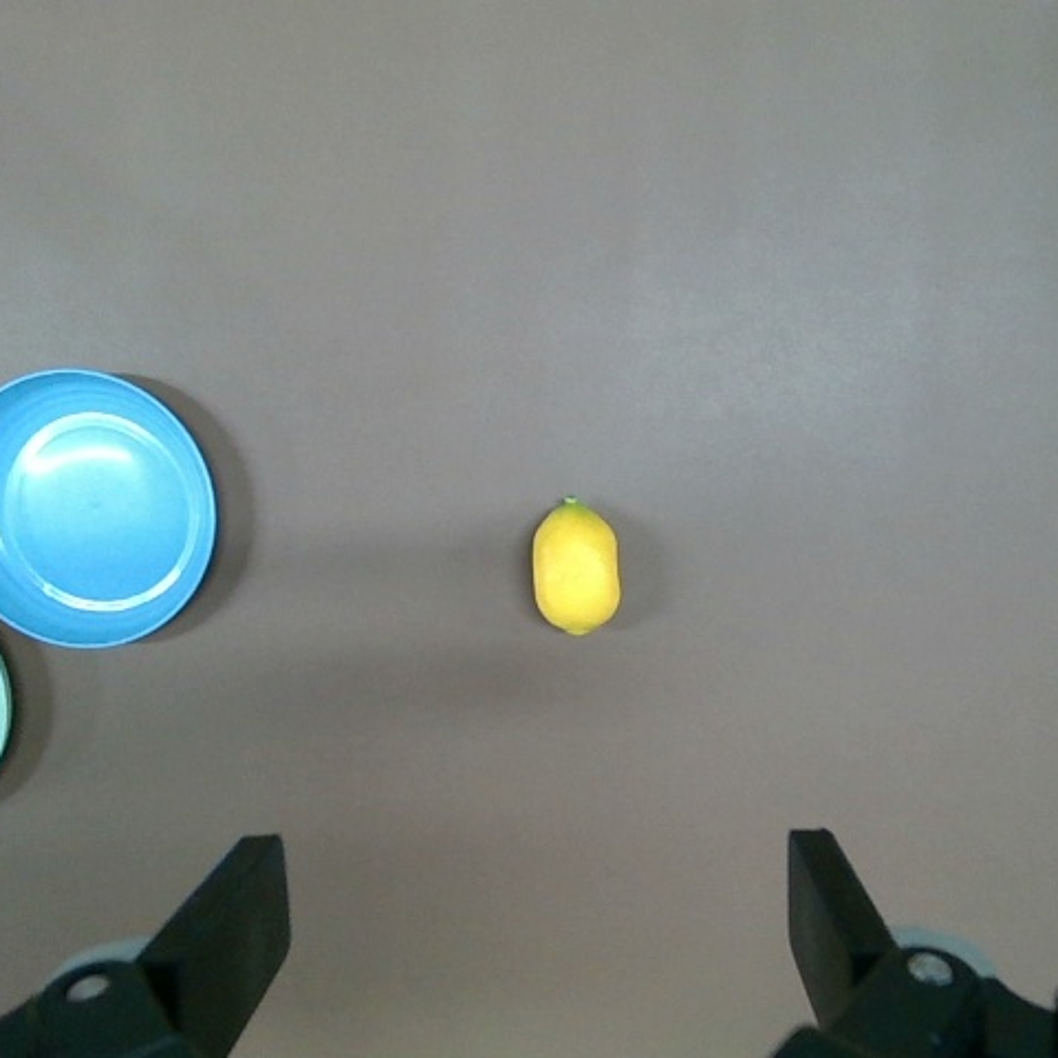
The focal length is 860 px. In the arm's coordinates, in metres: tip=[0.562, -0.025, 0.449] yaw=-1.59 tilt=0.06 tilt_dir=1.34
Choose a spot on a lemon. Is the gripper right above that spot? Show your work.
Lemon: at (576, 567)
Spot straight below the gripper: (606, 563)
Error right in the picture: about -0.019 m
Error up in the picture: about -0.002 m
Picture right, in the arm's axes = (cos(yaw), sin(yaw)) = (cos(-1.59), sin(-1.59)) = (-0.019, -1.000)
Picture up, in the arm's axes = (-sin(yaw), cos(yaw)) = (1.000, -0.019)
Move = error right * picture right + error up * picture up = -0.019 * (-0.019, -1.000) + (-0.002) * (1.000, -0.019) = (-0.002, 0.019) m
New position = tip + move = (0.562, -0.025) + (-0.002, 0.019) = (0.560, -0.006) m
Length of the move = sqrt((-0.002)^2 + 0.019^2) = 0.019 m
Lined up (within 0.02 m)? 0.019 < 0.02, so yes
